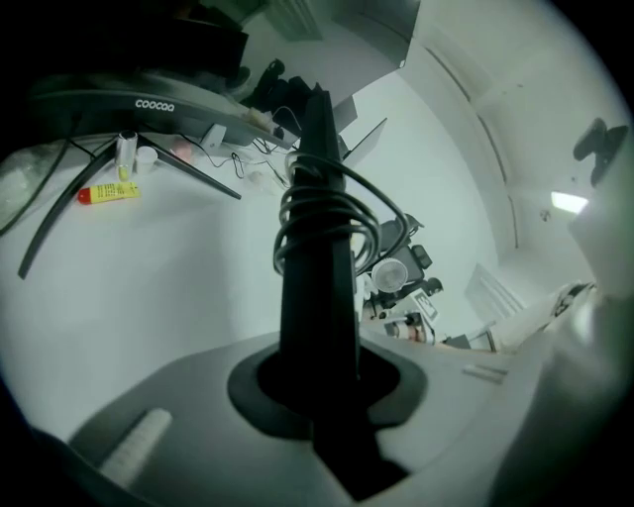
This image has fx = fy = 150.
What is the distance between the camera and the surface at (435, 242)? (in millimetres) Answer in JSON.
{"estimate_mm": 2138}
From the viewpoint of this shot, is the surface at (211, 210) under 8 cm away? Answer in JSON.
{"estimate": false}
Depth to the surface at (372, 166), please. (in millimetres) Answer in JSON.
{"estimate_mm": 1966}
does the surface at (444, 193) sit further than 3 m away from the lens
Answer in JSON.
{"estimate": false}
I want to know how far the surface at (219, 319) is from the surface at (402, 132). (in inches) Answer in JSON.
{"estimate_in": 108.3}
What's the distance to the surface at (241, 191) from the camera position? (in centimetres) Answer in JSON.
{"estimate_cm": 27.2}
